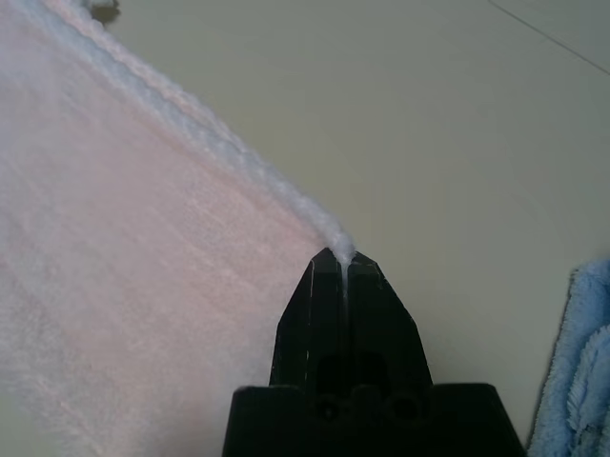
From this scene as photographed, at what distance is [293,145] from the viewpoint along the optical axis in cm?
19.9

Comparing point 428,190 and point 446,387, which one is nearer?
point 446,387

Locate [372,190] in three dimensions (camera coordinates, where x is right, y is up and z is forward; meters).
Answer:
(0.037, 0.019, 0.194)

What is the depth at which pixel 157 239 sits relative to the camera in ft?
0.49

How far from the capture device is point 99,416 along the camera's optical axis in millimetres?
121

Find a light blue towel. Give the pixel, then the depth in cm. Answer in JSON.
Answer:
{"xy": [577, 381], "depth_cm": 14.7}

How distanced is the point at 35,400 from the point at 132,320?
0.131 feet

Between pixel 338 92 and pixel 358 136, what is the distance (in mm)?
34

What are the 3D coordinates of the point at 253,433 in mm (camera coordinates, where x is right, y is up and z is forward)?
(-7, -32, 59)

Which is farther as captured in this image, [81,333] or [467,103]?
[467,103]

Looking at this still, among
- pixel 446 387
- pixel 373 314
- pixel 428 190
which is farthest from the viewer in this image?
pixel 428 190

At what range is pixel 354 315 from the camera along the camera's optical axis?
93 mm

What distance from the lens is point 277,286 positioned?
0.471 ft

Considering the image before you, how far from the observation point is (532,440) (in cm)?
14.7

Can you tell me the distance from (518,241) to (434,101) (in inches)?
3.97

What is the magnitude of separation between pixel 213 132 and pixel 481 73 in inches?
7.90

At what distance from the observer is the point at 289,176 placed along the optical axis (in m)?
0.19

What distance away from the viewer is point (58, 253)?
144 mm
